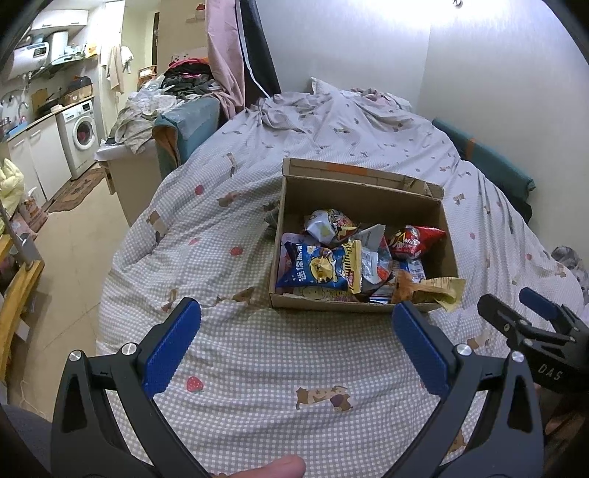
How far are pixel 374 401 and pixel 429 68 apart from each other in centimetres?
210.7

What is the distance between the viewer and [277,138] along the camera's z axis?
34.95 inches

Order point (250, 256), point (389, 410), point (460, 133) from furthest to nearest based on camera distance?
1. point (460, 133)
2. point (250, 256)
3. point (389, 410)

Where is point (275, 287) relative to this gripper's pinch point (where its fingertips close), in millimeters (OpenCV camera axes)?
(-26, 32, 158)

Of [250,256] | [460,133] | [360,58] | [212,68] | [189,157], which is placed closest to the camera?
[250,256]

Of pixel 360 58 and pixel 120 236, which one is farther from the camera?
pixel 360 58

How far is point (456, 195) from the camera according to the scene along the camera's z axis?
60.3 cm

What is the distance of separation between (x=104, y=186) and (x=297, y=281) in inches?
84.74

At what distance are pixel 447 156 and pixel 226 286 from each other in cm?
109.2

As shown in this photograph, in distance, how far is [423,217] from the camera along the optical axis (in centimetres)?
38.7

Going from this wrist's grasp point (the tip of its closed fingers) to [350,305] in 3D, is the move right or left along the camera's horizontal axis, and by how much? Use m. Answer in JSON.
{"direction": "right", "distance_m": 0.067}

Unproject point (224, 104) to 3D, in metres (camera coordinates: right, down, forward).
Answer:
(-0.295, -0.542, 0.792)

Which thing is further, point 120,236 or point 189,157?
point 120,236

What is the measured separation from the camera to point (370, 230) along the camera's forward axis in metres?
0.31

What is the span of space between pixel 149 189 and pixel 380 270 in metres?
0.79

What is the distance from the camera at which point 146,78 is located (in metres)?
2.16

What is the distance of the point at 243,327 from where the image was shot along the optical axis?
0.29 meters

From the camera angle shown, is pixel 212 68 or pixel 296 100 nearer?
pixel 212 68

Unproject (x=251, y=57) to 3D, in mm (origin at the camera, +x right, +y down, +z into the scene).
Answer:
(-261, -1043, 1007)

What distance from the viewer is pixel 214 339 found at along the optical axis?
0.871 ft

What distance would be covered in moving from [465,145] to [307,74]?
45.95 inches

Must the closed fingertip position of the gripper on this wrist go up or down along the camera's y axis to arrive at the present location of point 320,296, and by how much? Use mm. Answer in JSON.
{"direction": "down", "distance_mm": 45}

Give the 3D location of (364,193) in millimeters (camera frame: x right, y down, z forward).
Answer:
(111, -68, 352)

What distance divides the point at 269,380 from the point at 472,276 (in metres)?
0.46

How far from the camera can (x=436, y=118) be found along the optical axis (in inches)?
49.88

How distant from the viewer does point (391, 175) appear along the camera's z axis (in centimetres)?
50.3

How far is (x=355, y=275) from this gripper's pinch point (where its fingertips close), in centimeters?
17.4
